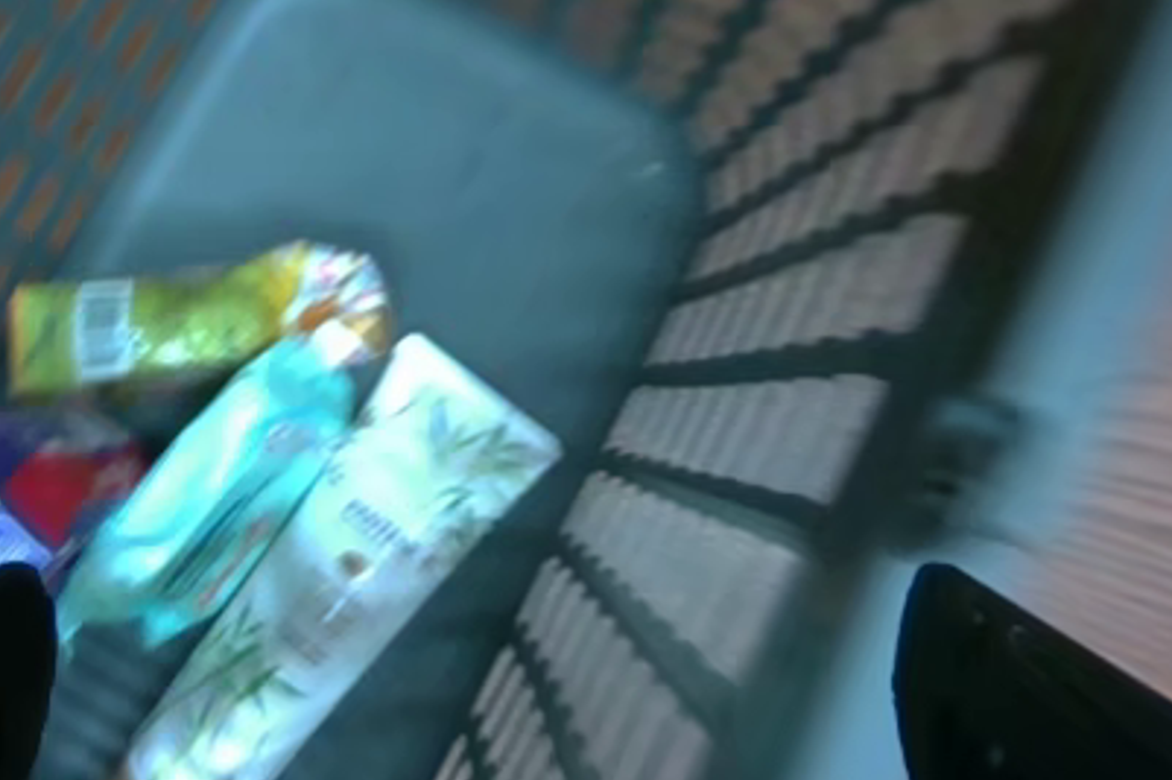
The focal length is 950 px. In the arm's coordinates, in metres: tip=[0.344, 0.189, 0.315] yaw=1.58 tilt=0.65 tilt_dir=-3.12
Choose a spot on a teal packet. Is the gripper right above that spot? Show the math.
Teal packet: pixel (173, 553)
Where the gripper would land: (467, 504)
Offset right in the image ≈ -0.099 m
Offset up in the image ≈ -0.015 m
Image right, in the arm's axes = (cos(yaw), sin(yaw)) = (cos(1.58), sin(1.58)) = (-0.009, 1.000)
Image up, in the arm's axes = (-sin(yaw), cos(yaw)) = (-1.000, -0.009)
Move = offset right × image right + offset up × image up = -0.099 × (-0.009, 1.000) + (-0.015) × (-1.000, -0.009) = (0.016, -0.099) m
Target = tip + move = (0.344, 0.189) + (0.016, -0.099) = (0.360, 0.090) m
Length of the move = √(0.016² + (-0.099)²) = 0.100 m
Lined up (within 0.02 m)? 0.100 ≥ 0.02, so no
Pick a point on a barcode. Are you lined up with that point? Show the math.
Barcode: pixel (100, 308)
Where the gripper would land: (467, 504)
Offset right in the image ≈ -0.134 m
Offset up in the image ≈ 0.070 m
Image right, in the arm's axes = (cos(yaw), sin(yaw)) = (cos(1.58), sin(1.58)) = (-0.009, 1.000)
Image up, in the arm's axes = (-sin(yaw), cos(yaw)) = (-1.000, -0.009)
Move = offset right × image right + offset up × image up = -0.134 × (-0.009, 1.000) + 0.070 × (-1.000, -0.009) = (-0.069, -0.135) m
Target = tip + move = (0.344, 0.189) + (-0.069, -0.135) = (0.275, 0.054) m
Length of the move = √((-0.069)² + (-0.135)²) = 0.152 m
Lined up (within 0.02 m)? 0.152 ≥ 0.02, so no
